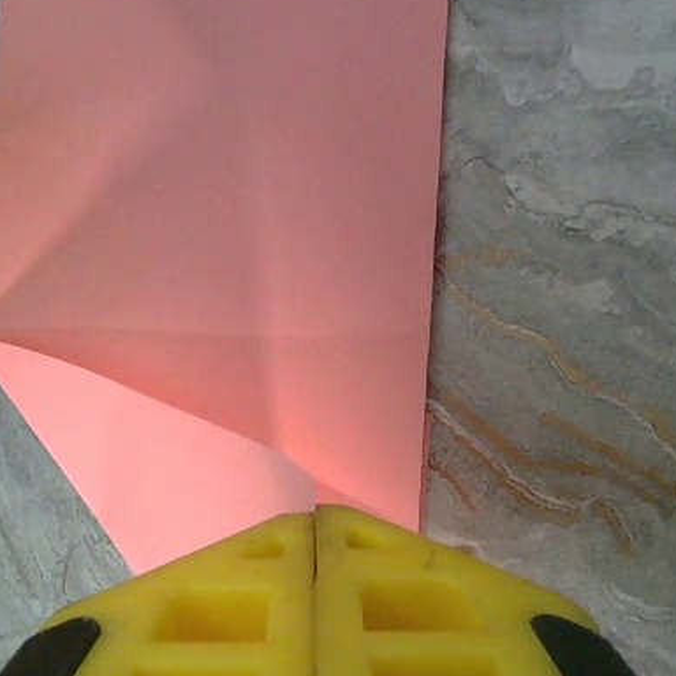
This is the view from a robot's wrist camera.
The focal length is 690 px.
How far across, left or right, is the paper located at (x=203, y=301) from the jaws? 0.9 in left.
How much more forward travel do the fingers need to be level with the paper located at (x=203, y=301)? 2.1 in.
